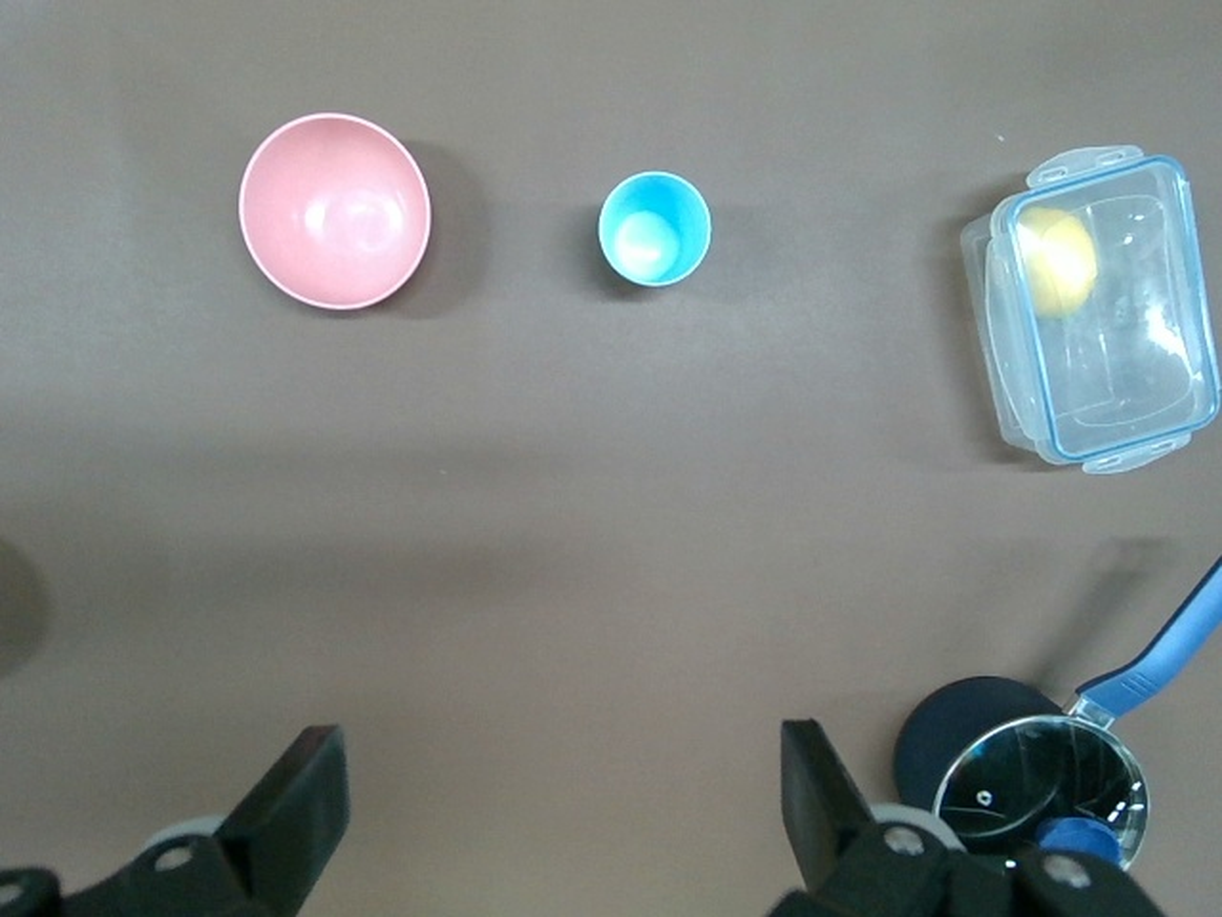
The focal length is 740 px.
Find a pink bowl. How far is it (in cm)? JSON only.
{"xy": [333, 199], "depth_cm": 54.9}
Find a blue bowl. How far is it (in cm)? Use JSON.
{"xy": [655, 224], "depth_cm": 56.7}
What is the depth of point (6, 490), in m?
0.593
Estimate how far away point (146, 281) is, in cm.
57.2
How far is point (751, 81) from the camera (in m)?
0.562
